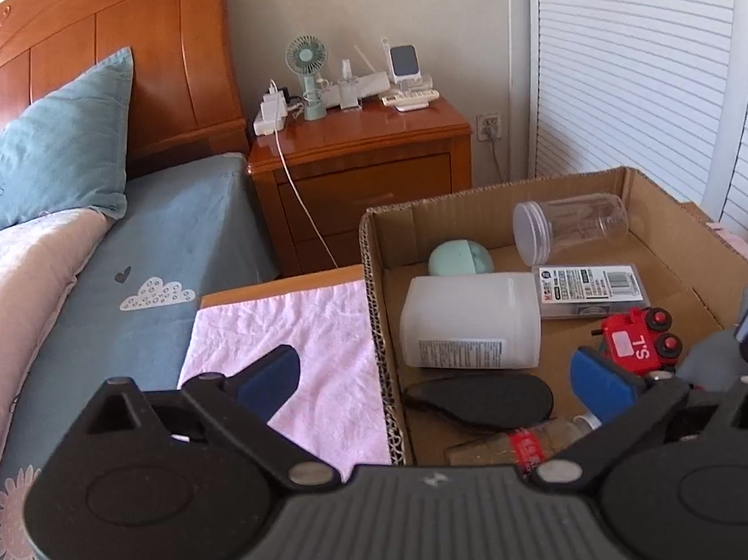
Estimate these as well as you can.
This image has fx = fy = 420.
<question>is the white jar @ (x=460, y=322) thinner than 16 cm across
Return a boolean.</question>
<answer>true</answer>
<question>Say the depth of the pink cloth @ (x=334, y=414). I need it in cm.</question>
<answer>26.3</answer>
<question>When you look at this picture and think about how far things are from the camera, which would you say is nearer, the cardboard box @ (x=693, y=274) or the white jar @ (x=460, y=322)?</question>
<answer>white jar</answer>
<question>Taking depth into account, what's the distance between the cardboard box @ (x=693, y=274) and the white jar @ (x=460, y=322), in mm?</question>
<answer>204</answer>
